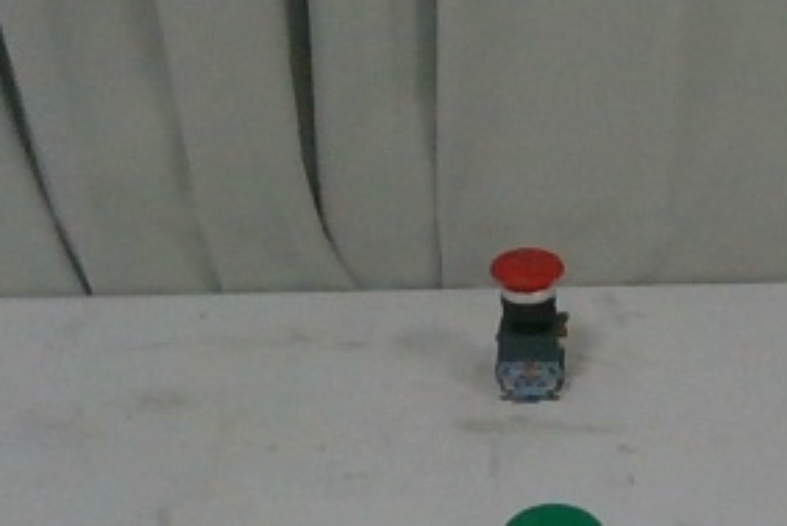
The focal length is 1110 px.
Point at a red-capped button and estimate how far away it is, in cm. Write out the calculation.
Position in the image: (526, 268)
Edges: (490, 271), (563, 271)
Apparent size = 563 − 490 = 73 px
Physical size ≈ 3.7 cm
Depth = focal length × physical size / apparent size = 1110 × 3.7 / 73 = 56.3 cm
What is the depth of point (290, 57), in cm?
61.0
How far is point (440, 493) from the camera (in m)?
0.533
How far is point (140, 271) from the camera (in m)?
0.699
